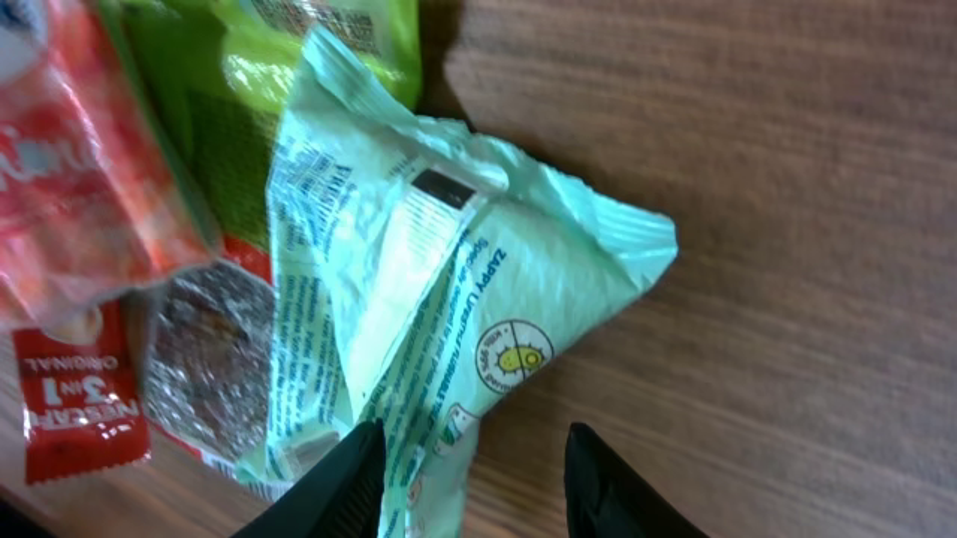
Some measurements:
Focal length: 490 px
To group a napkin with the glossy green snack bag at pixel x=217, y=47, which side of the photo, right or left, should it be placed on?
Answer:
left
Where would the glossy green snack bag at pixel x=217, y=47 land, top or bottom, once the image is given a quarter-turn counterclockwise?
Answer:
bottom
